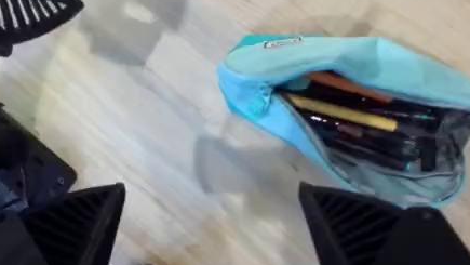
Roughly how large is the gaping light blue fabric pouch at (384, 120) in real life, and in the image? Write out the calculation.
Real span ≈ 21.5 cm
Opposite edges: (240, 43), (464, 163)
Span in pixels = √((464 − 240)² + (163 − 43)²) = 254 px
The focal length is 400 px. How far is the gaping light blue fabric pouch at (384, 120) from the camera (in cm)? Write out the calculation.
Distance from the camera = focal length × real span / span in pixels = 400 × 21.5 / 254 = 33.9 cm
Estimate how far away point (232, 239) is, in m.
0.440
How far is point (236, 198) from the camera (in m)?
0.429
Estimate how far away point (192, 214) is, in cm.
44.3
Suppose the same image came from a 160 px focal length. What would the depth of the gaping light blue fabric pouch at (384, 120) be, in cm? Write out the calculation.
Distance from the camera = focal length × real span / span in pixels = 160 × 21.5 / 254 = 13.5 cm
